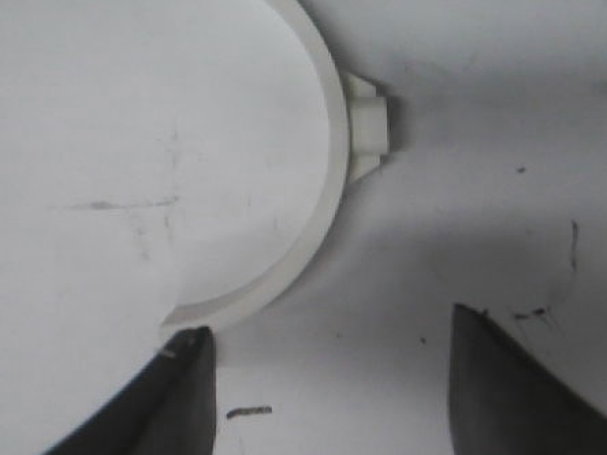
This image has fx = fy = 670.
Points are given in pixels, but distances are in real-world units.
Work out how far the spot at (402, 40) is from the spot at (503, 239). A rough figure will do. 0.07 metres
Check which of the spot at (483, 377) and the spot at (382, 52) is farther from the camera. the spot at (382, 52)
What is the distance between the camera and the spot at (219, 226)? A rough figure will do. 0.22 metres
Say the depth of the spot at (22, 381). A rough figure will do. 0.23 metres
